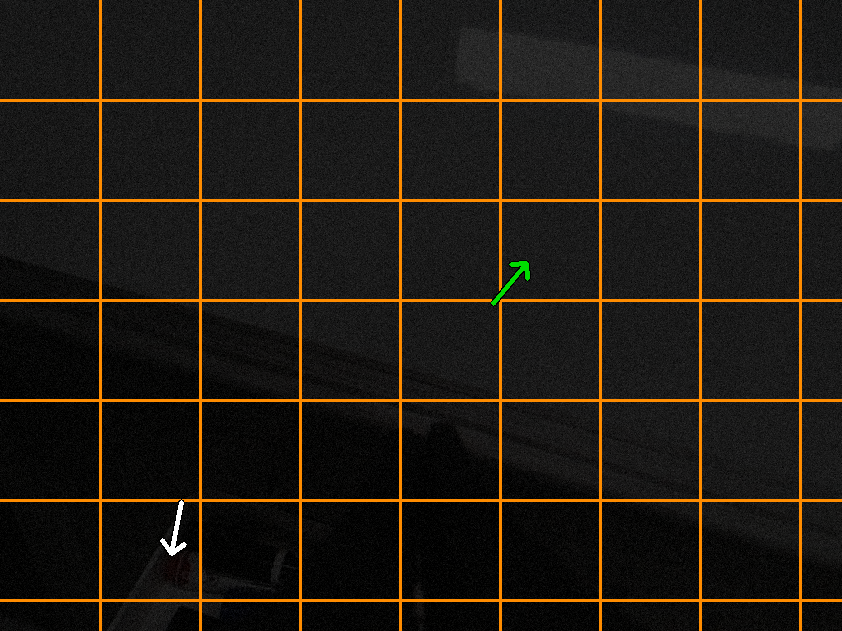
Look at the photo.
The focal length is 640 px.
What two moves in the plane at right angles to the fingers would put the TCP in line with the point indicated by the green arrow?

Right 33 mm; up 11 mm

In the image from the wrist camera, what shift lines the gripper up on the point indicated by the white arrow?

Left 110 mm; down 132 mm

